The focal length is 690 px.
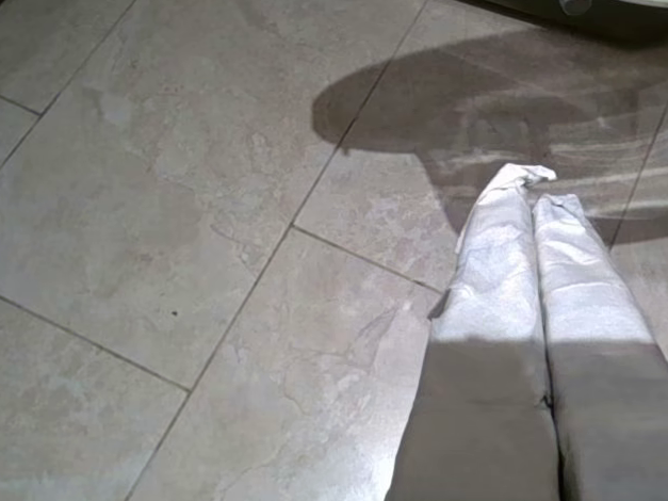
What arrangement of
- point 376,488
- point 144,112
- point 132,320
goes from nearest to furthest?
point 376,488 → point 132,320 → point 144,112

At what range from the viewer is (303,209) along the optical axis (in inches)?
31.83

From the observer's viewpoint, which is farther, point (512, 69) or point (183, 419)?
point (512, 69)

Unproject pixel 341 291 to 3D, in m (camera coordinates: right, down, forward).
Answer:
(0.012, 0.044, 0.766)

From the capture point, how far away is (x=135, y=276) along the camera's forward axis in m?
0.81

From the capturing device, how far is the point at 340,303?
2.495 feet

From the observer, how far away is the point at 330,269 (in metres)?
0.78

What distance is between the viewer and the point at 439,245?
0.77 meters

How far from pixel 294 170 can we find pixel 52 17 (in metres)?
0.39

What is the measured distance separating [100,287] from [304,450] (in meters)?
0.29

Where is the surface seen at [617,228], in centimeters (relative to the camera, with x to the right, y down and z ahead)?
(32.4, -2.5, 74.6)

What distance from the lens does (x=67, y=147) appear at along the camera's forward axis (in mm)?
877

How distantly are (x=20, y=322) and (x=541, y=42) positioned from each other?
2.242 ft

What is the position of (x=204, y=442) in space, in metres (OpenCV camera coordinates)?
(-0.124, 0.192, 0.728)

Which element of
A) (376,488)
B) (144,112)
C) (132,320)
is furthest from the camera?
(144,112)

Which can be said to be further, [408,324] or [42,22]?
[42,22]

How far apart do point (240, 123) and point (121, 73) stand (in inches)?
6.56

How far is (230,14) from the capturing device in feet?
3.02

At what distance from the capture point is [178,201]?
834mm

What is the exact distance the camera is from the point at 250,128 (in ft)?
2.81

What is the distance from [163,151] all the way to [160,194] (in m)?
0.06

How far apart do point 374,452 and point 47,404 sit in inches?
13.30
